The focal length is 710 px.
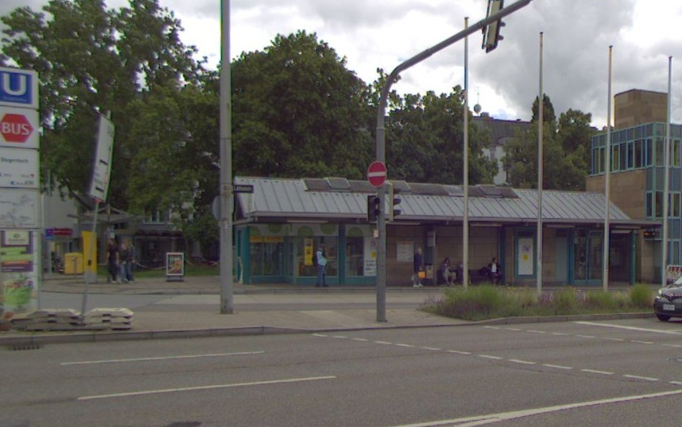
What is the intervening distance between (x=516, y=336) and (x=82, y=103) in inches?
1974

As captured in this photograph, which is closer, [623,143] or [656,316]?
[656,316]

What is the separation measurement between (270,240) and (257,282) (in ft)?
24.4

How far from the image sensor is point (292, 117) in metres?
57.6

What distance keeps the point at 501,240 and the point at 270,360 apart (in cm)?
2497

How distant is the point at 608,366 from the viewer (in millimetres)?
8980

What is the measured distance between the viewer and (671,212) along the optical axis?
39.0 metres

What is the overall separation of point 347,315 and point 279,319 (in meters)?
1.98

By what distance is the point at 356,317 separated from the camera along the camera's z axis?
16.6 m

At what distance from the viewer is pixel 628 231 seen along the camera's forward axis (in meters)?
35.8

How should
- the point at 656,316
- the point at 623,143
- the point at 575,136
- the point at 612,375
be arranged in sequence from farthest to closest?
the point at 575,136, the point at 623,143, the point at 656,316, the point at 612,375

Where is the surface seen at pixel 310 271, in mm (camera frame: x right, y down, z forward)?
(-1205, 2379, 30866)

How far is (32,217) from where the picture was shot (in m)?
15.3

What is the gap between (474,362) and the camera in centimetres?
973

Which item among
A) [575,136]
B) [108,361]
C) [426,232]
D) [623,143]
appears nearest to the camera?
[108,361]

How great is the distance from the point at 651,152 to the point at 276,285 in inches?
902

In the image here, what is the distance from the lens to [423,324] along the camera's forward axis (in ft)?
53.0

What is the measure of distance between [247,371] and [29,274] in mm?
7992

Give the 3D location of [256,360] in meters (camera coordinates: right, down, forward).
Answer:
(-1.14, 1.97, 10.22)

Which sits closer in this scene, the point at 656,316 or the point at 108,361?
the point at 108,361

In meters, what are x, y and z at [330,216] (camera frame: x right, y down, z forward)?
(-0.35, 0.14, 31.20)

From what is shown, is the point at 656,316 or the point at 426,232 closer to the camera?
the point at 656,316

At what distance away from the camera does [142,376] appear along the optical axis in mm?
8856
